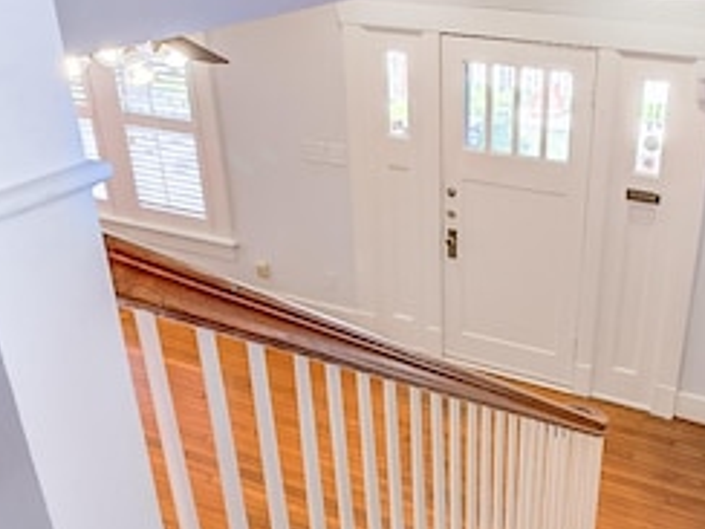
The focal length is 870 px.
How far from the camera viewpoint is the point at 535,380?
455cm

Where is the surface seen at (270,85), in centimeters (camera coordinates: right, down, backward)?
(-40, -91, -481)

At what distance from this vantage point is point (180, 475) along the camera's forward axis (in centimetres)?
116

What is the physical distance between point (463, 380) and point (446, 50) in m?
2.82

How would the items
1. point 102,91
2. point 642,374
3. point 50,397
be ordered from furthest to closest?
1. point 102,91
2. point 642,374
3. point 50,397

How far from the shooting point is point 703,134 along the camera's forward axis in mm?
3712

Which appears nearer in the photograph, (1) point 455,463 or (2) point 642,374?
(1) point 455,463

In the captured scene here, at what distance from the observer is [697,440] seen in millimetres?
4032

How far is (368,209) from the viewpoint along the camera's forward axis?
15.6 ft

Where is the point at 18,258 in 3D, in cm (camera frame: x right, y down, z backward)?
(-30, 0, -86)

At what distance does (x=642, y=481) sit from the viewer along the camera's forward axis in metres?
3.81

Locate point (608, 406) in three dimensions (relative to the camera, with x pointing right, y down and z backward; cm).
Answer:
(134, 74, -436)

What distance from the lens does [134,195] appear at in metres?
5.59

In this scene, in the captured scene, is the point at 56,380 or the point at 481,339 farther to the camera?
the point at 481,339

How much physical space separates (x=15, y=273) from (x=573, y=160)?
11.6 ft

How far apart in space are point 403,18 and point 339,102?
582 mm

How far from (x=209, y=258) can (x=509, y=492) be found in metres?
3.49

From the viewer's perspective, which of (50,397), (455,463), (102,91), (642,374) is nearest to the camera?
(50,397)

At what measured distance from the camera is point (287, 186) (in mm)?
5014

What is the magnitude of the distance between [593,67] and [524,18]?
0.38 m

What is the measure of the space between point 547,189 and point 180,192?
228cm

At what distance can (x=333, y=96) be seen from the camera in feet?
15.3
